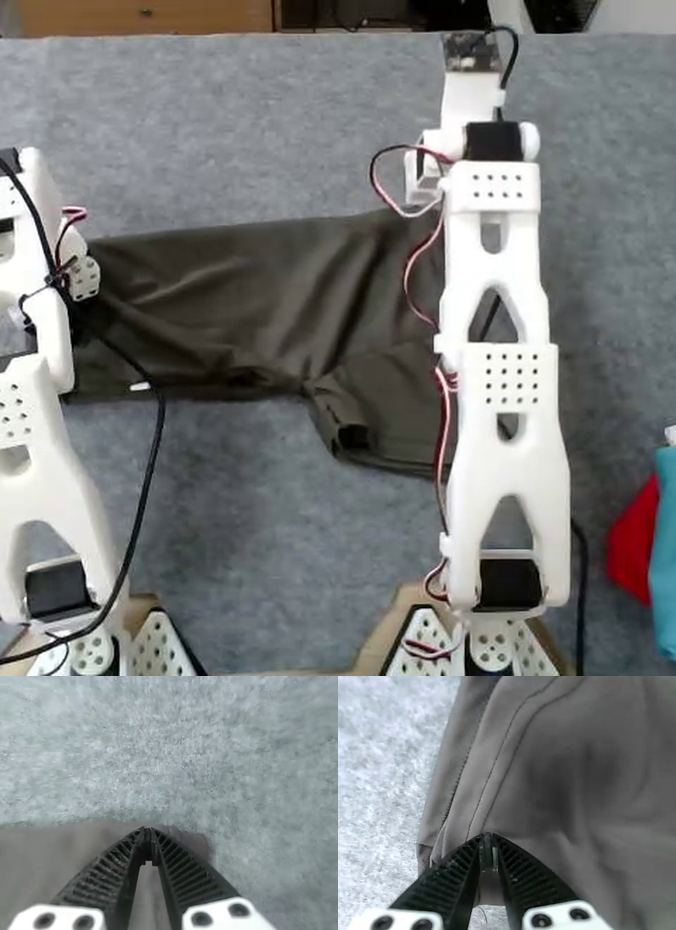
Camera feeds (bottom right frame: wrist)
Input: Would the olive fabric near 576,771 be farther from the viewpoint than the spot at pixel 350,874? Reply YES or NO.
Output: NO
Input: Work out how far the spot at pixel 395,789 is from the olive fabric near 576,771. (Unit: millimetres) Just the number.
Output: 89
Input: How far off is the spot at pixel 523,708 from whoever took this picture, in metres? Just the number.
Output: 0.090
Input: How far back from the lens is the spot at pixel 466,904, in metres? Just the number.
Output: 0.095
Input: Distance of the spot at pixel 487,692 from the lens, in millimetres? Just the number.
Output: 88
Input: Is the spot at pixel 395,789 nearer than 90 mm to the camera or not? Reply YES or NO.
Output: NO
